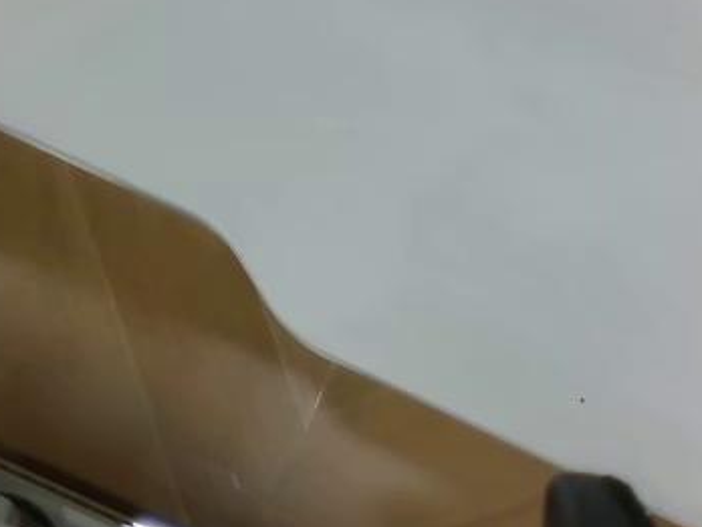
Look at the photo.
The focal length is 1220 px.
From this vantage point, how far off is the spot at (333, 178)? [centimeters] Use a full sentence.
The distance from the camera to the spot at (333, 178) is 45.0 cm.
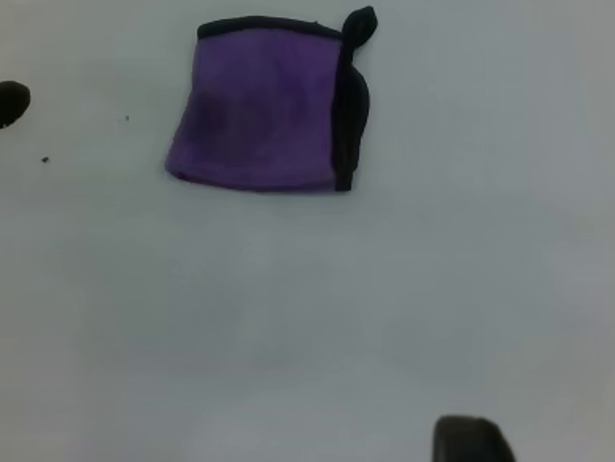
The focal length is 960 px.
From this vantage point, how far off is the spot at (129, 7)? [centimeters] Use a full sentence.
The distance from the camera to the spot at (129, 7) is 62.5 cm.
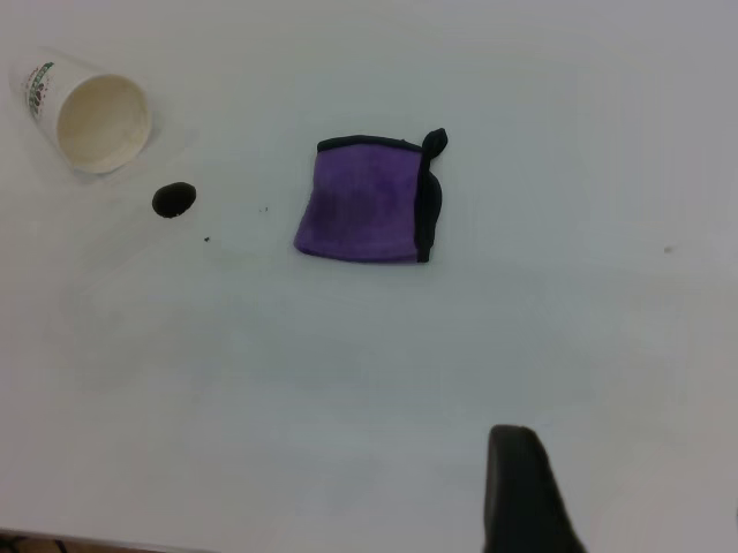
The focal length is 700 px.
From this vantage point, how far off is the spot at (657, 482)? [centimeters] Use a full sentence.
The distance from the camera to the spot at (657, 482) is 47.0 cm.
